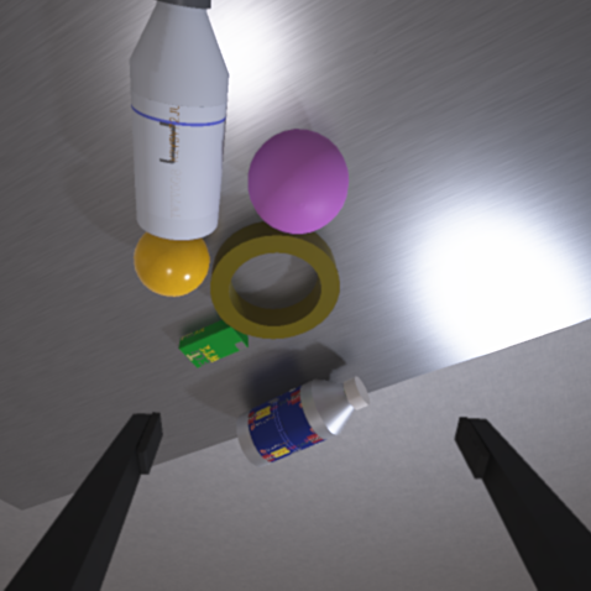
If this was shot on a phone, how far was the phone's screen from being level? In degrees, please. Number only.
39
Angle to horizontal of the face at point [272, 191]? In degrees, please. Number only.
35
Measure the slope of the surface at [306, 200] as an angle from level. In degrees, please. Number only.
7
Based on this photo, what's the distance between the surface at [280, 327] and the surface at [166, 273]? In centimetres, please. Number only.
11.9
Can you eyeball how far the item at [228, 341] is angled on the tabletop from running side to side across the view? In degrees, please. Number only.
26
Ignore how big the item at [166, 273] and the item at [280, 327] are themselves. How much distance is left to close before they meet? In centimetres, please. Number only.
0.5
